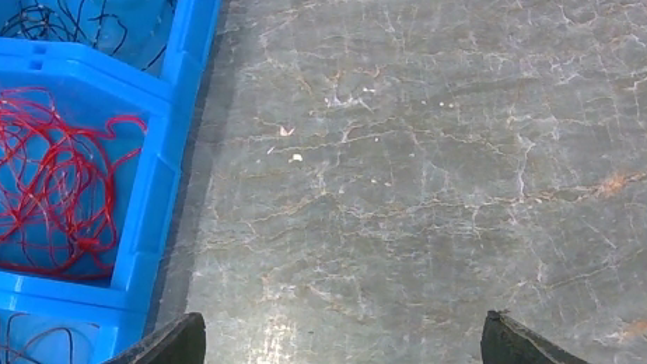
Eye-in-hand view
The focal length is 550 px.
Say the depth of the red coil. Tell me briefly.

It's 18.6 inches away.

How far sideways must you move the gripper to be aligned with the red coil? Tell me briefly.

Estimate: 10.9 inches left.

